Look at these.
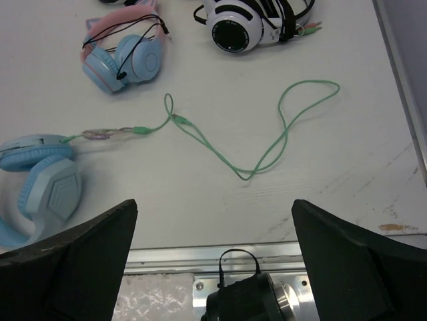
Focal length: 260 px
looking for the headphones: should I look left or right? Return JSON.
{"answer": "left"}
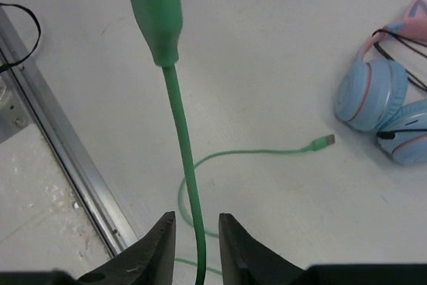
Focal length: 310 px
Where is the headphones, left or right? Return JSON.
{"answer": "right"}
